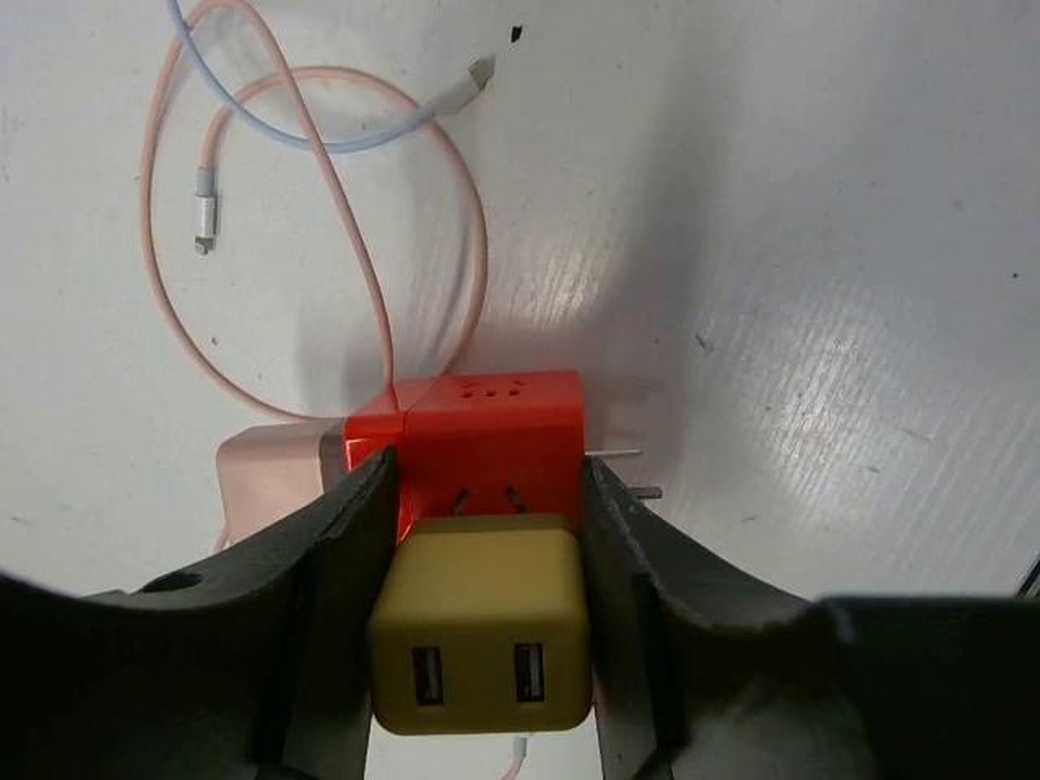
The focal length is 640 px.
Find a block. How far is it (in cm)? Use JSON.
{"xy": [488, 426], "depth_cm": 14.9}
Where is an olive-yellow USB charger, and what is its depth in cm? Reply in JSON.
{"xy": [476, 642], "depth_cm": 10.6}
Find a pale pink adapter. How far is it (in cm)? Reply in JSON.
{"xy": [277, 472], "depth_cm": 17.1}
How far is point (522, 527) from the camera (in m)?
0.137
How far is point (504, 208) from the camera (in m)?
0.197
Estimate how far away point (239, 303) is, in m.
0.235
